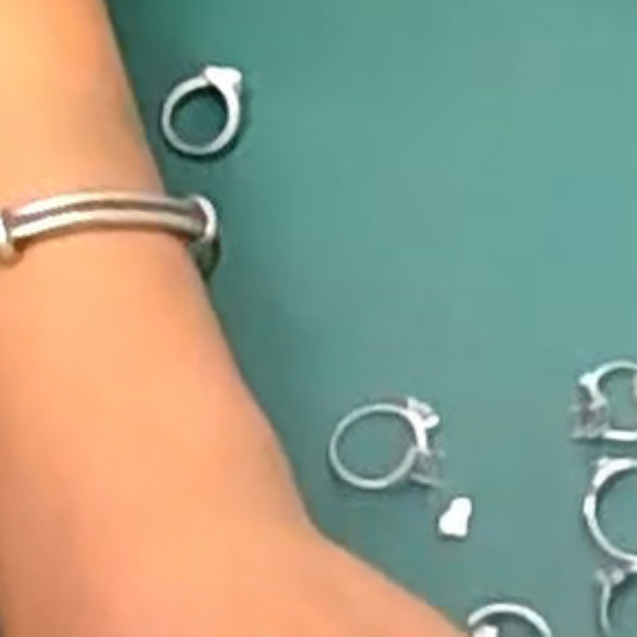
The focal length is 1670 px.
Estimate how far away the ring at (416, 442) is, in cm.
36.1
